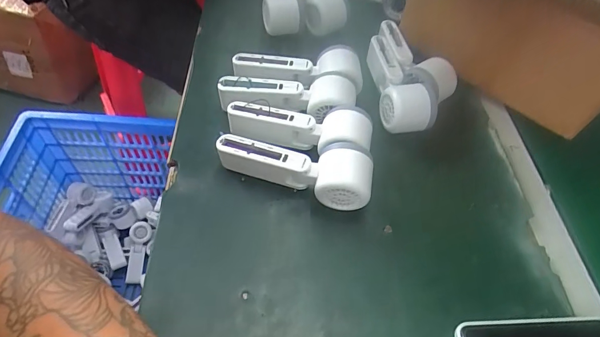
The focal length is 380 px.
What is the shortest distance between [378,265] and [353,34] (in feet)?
1.340

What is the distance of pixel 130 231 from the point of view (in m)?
1.068

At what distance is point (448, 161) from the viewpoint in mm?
461

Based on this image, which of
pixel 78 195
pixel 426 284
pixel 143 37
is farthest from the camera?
pixel 78 195

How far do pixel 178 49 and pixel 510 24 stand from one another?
58.4cm

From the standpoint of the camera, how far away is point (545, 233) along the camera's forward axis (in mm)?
411

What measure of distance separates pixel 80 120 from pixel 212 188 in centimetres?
64.4

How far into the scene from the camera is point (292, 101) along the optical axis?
0.457 m

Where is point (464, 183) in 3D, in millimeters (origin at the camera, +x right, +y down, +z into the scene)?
(193, 18, 444)

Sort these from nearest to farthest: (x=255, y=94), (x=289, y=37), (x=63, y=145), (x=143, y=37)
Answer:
(x=255, y=94), (x=289, y=37), (x=143, y=37), (x=63, y=145)

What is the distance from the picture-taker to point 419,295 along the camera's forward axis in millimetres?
369

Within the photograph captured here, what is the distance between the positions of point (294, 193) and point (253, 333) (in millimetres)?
149

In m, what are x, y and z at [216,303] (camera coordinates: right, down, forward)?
(-0.076, 0.122, 0.343)

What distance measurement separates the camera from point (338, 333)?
0.345m

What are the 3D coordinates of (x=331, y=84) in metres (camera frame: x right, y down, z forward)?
(0.038, -0.102, 0.463)

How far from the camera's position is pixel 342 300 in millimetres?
364

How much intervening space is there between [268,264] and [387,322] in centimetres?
12.3

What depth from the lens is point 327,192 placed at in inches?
15.09

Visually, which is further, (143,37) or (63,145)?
(63,145)

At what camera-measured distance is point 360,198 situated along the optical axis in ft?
1.269

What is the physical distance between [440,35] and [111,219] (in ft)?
3.163

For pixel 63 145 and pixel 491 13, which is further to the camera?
pixel 63 145

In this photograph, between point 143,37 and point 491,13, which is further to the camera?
point 143,37
